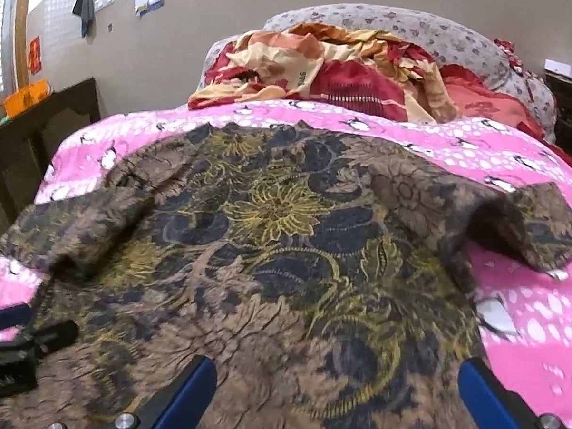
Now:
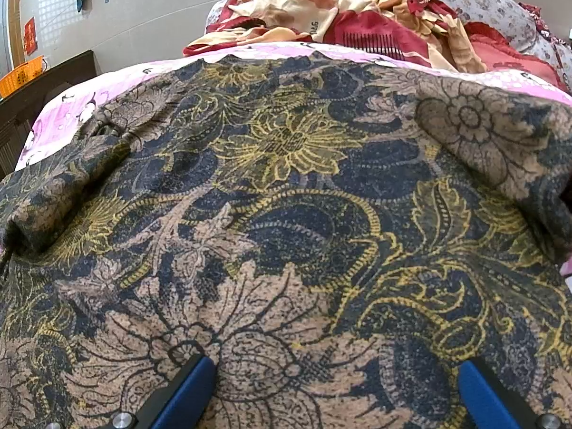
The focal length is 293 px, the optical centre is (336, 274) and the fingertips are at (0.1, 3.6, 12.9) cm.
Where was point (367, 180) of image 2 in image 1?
[332, 240]
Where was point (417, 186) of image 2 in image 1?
[366, 243]
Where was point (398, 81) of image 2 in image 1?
[363, 152]
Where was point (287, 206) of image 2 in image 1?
[279, 259]
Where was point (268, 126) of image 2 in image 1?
[264, 195]
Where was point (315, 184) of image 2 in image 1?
[298, 244]
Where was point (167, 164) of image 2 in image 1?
[191, 221]
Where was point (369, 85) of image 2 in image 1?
[340, 158]
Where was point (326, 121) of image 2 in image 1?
[306, 192]
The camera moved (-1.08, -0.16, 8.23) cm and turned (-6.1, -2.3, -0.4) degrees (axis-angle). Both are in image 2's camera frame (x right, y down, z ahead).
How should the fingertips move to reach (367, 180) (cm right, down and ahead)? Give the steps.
In image 1: (332, 240)
Lens distortion: too large to triangulate
Depth: about 16.0 cm
Right of the camera: about 1.8 cm
Down from the camera: about -5.3 cm
From the fingertips = (right, down, depth) - fingertips = (1.8, -5.3, 16.0) - (0.1, 3.6, 12.9) = (1.7, -8.9, 3.1) cm
Between the fingers? no
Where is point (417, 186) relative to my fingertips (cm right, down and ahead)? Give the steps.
In image 1: (366, 243)
Lens distortion: too large to triangulate
Depth: about 15.9 cm
Right of the camera: about 4.7 cm
Down from the camera: about -5.1 cm
From the fingertips = (right, down, depth) - fingertips = (4.7, -5.1, 15.9) - (0.1, 3.6, 12.9) = (4.6, -8.7, 3.0) cm
Between the fingers? no
